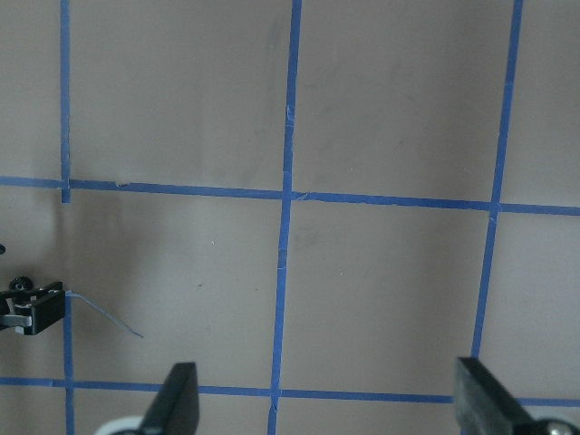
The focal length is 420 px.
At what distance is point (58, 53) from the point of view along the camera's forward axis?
44.9 centimetres

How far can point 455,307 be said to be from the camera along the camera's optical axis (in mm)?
499

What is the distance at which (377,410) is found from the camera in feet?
1.694

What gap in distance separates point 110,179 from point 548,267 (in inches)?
20.27

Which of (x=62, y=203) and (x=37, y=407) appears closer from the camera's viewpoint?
(x=62, y=203)

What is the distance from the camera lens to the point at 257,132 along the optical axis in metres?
0.465

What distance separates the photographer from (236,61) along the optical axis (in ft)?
1.488

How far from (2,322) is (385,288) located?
0.391m

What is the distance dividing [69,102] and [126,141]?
0.073 metres

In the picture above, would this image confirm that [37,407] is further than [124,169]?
Yes

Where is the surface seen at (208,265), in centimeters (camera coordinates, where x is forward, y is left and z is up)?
(48.6, 9.6, -5.6)

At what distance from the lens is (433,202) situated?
0.480m

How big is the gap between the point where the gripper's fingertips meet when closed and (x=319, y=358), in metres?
0.363

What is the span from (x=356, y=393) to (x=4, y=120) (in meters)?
0.510

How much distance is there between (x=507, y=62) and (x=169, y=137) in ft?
1.240

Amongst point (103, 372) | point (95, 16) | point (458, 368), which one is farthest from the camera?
point (103, 372)

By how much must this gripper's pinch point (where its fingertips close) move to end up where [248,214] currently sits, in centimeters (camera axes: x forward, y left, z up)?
(31.8, 6.1, 6.1)

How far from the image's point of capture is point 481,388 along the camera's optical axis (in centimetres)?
12.4

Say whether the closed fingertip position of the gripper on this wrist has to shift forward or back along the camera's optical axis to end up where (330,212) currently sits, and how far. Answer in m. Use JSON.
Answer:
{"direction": "forward", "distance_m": 0.320}

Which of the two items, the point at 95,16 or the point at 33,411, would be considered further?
the point at 33,411

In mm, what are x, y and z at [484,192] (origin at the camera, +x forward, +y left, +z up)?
(480, -219, 28)

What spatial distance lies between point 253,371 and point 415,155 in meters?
0.316

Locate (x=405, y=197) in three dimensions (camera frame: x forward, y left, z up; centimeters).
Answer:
(47.9, -12.9, 2.3)

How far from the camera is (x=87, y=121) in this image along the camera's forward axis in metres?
0.460

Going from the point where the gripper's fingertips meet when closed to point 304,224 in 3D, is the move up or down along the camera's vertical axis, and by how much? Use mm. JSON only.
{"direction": "up", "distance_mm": 50}

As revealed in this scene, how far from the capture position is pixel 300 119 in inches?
18.26

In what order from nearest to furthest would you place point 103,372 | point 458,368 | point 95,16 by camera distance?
point 458,368, point 95,16, point 103,372
